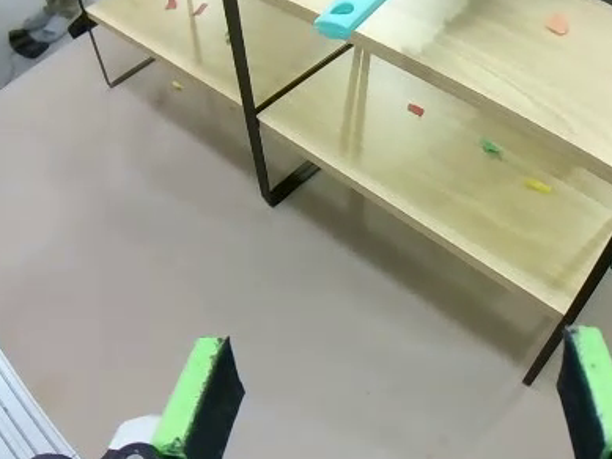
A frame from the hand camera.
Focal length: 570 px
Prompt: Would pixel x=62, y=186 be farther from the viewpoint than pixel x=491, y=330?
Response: yes

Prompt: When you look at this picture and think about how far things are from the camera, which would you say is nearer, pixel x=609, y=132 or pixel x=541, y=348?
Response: pixel x=609, y=132

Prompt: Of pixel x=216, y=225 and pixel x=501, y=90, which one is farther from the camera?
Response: pixel x=216, y=225

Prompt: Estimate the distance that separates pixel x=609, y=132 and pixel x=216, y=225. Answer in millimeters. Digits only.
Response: 520

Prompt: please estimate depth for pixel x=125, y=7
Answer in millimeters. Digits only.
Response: 798

